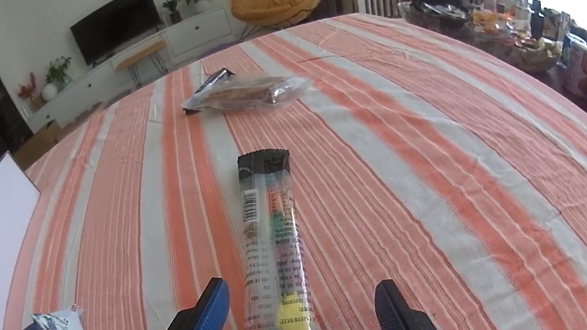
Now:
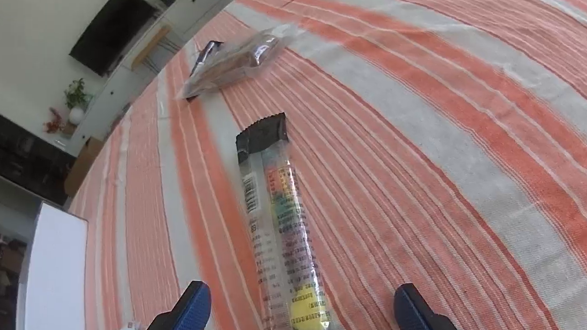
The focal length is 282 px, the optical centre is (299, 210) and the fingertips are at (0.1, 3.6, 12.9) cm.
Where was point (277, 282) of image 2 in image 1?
[269, 284]
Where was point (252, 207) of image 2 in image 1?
[250, 218]
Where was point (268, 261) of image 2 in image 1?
[262, 265]
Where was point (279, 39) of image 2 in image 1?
[294, 88]
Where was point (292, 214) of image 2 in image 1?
[290, 231]
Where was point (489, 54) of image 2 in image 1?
[468, 147]
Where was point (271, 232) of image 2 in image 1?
[267, 242]
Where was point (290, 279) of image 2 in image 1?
[282, 284]
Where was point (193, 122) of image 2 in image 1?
[189, 133]
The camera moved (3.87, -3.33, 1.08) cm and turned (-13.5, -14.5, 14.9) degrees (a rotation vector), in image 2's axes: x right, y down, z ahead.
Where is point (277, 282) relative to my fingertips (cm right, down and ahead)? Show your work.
Same point in image 1: (269, 284)
Lens distortion: small
Without the rotation = (269, 284) rotated by (13.5, 14.5, -14.9) degrees = (351, 213)
Shift in x = 351 - 277 = 74 px
Pixels from centre = 351 - 299 = 52 px
Depth = (focal length × move right - pixels from centre × move ahead) / shift = (282 × 3.87 - 52 × 1.08) / 74 = (1091.34 - 56.16) / 74 = 1035.18 / 74 = 14.0 cm
Right of the camera = (x - centre x) × depth / focal length = (277 - 299) × 14.0 / 282 = -1.1 cm
Down from the camera = (y - centre y) × depth / focal length = (282 - 210) × 14.0 / 282 = 3.6 cm
From the fingertips = (right, down, depth) - fingertips = (-1.1, 3.6, 14.0) - (0.1, 3.6, 12.9) = (-1.2, 0.0, 1.1) cm
Would closing now pinch that exact spot? maybe
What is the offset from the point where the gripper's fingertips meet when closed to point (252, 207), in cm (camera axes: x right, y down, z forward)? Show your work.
Same point in image 1: (250, 218)
Lens distortion: small
Without the rotation = (250, 218) rotated by (13.5, 14.5, -14.9) degrees = (316, 155)
Shift in x = 316 - 252 = 64 px
Pixels from centre = 316 - 299 = 17 px
Depth = (focal length × move right - pixels from centre × move ahead) / shift = (282 × 3.87 - 17 × 1.08) / 64 = (1091.34 - 18.36) / 64 = 1072.98 / 64 = 16.8 cm
Right of the camera = (x - centre x) × depth / focal length = (252 - 299) × 16.8 / 282 = -2.8 cm
Down from the camera = (y - centre y) × depth / focal length = (207 - 210) × 16.8 / 282 = -0.2 cm
From the fingertips = (right, down, depth) - fingertips = (-2.8, -0.2, 16.8) - (0.1, 3.6, 12.9) = (-2.9, -3.8, 3.9) cm
Would closing now pinch that exact spot? no
